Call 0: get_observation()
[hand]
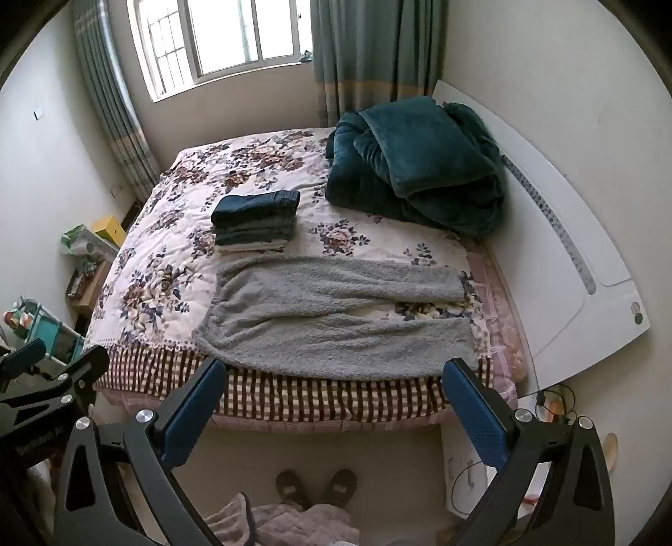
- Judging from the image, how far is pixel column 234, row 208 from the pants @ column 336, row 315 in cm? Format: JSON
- {"answer_cm": 54.5}
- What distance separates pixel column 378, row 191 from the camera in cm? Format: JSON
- {"answer_cm": 98.6}
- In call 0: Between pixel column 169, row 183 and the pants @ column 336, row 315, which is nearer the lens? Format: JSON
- {"answer": "pants @ column 336, row 315"}
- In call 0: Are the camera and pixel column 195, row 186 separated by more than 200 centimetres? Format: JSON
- {"answer": false}
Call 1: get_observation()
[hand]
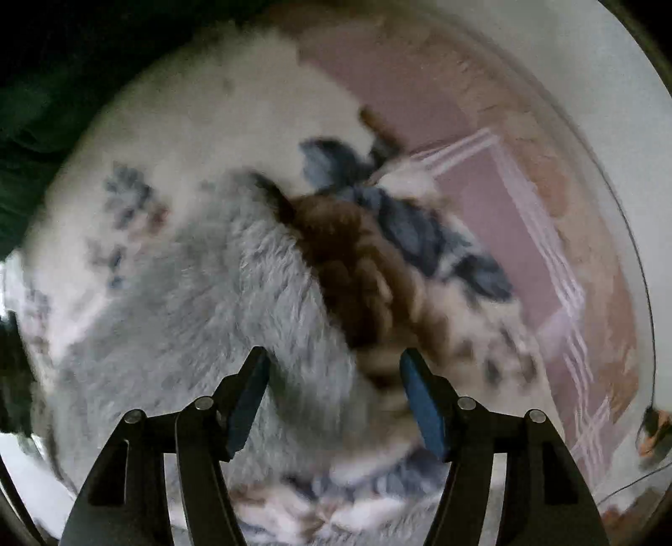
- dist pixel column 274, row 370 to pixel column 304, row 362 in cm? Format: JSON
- {"answer_cm": 1.5}
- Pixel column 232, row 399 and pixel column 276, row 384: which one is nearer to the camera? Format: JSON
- {"answer": "pixel column 232, row 399"}
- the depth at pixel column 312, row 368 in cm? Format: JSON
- {"answer_cm": 10.8}
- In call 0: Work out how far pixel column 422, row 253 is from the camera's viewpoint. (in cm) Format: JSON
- {"answer_cm": 94.2}
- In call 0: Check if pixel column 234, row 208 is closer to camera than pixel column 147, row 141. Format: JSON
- {"answer": true}
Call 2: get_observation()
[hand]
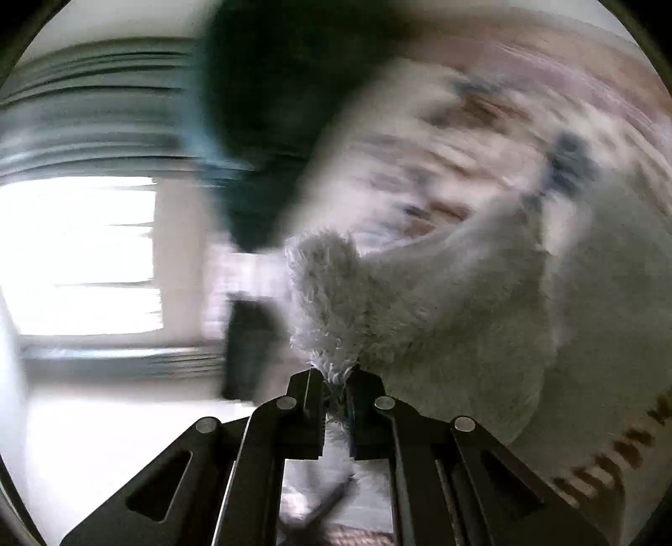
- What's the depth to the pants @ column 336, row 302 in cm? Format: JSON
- {"answer_cm": 10.3}
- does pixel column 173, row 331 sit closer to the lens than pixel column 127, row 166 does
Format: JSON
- {"answer": false}
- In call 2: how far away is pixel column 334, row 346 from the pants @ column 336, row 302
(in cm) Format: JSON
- {"answer_cm": 1.8}
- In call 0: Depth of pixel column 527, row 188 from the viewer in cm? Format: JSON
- {"answer_cm": 72.3}
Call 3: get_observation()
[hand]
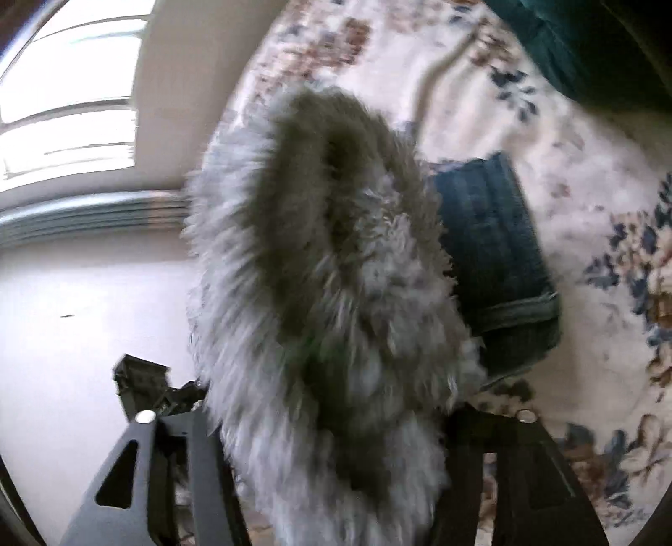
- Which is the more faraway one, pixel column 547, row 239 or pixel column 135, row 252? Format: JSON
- {"answer": "pixel column 135, row 252"}
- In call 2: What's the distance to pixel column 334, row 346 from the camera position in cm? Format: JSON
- {"answer_cm": 9.9}
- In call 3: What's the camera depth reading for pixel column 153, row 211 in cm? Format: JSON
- {"answer_cm": 134.9}
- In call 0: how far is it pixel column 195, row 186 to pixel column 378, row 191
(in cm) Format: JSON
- {"answer_cm": 104.9}
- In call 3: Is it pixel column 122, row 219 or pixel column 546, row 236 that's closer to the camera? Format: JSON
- {"answer": "pixel column 546, row 236"}
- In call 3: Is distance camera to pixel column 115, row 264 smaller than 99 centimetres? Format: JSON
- {"answer": false}
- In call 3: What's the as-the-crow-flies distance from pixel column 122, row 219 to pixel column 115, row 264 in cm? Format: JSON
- {"answer_cm": 36.2}
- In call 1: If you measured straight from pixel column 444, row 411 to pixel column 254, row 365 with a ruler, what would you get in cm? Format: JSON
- {"answer_cm": 7.0}
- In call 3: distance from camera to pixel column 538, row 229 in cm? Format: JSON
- {"answer_cm": 14.6}
